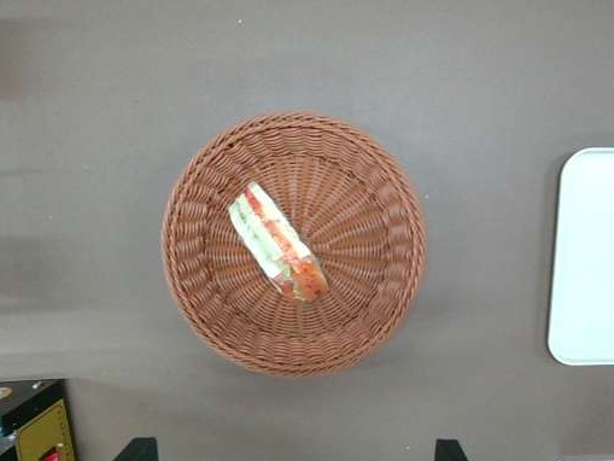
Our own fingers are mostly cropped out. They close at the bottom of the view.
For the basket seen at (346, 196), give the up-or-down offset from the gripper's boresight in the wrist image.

10.3 cm up.

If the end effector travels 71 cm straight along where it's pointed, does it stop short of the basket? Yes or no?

No.

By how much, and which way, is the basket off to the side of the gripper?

2.8 cm right.

